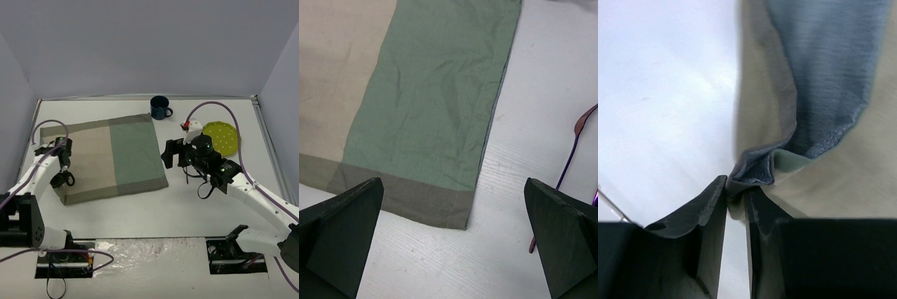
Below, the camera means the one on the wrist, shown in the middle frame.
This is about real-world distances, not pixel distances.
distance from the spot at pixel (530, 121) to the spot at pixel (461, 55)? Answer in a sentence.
In the real scene, the spot at pixel (530, 121) and the spot at pixel (461, 55) are separated by 14.5 cm, point to point.

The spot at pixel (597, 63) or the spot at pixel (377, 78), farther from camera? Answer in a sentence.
Depth comparison of the spot at pixel (597, 63) and the spot at pixel (377, 78): the farther is the spot at pixel (377, 78).

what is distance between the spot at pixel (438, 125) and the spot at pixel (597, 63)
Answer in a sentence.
The distance separating the spot at pixel (438, 125) and the spot at pixel (597, 63) is roughly 23.1 cm.

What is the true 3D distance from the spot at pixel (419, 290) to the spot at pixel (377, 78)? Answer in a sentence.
Measured in 3D, the distance from the spot at pixel (419, 290) to the spot at pixel (377, 78) is 31.6 cm.

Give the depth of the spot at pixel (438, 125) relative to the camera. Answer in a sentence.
The spot at pixel (438, 125) sits 35.1 cm from the camera.

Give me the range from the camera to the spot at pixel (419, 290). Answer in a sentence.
From where the picture was taken, the spot at pixel (419, 290) is about 31.2 cm away.

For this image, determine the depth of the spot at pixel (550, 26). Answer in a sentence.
The estimated depth of the spot at pixel (550, 26) from the camera is 35.0 cm.

